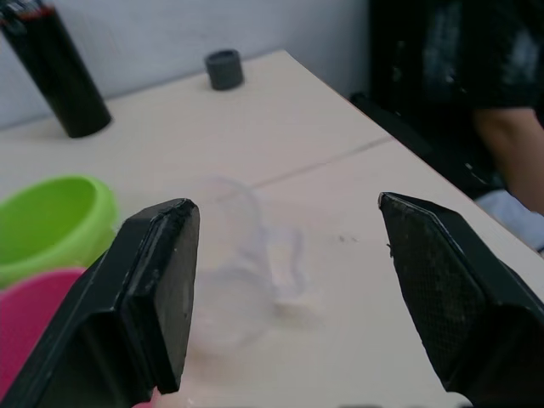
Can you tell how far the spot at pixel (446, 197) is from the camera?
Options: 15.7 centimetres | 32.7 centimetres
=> 32.7 centimetres
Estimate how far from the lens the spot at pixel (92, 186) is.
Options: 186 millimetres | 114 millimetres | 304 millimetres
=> 304 millimetres
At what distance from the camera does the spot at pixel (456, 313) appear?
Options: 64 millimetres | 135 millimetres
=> 64 millimetres
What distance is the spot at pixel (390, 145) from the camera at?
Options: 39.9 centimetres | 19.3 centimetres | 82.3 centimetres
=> 39.9 centimetres
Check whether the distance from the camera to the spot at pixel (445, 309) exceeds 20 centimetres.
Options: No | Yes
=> No
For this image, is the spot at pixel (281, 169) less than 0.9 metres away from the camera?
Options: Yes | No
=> Yes
